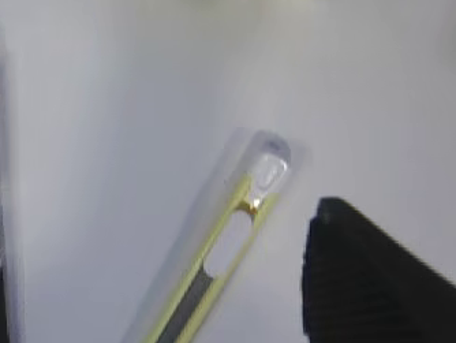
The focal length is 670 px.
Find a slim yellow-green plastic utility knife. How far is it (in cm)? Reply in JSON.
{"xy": [262, 174], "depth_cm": 24.9}
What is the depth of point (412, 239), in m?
0.26
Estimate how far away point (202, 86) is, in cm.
25.9
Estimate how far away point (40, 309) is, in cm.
27.9
